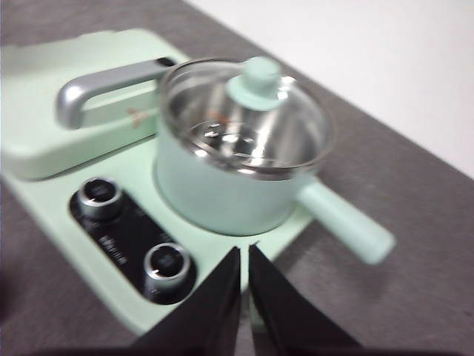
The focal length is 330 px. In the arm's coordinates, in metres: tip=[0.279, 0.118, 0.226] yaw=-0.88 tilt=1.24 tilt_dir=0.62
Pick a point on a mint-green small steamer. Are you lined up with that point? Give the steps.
Mint-green small steamer: at (215, 193)
Spot straight below the gripper: below the image
Error right in the image ≈ -0.003 m
Error up in the image ≈ 0.122 m
Image right, in the arm's axes = (cos(yaw), sin(yaw)) = (cos(-0.88), sin(-0.88)) = (0.637, -0.771)
Image up, in the arm's axes = (-sin(yaw), cos(yaw)) = (0.771, 0.637)
Move = error right × image right + error up × image up = -0.003 × (0.637, -0.771) + 0.122 × (0.771, 0.637) = (0.092, 0.080) m
Goal = tip + move = (0.279, 0.118) + (0.092, 0.080) = (0.371, 0.198) m
Length of the move = √(0.092² + 0.080²) = 0.122 m
Lined up (within 0.02 m)? 0.122 ≥ 0.02, so no
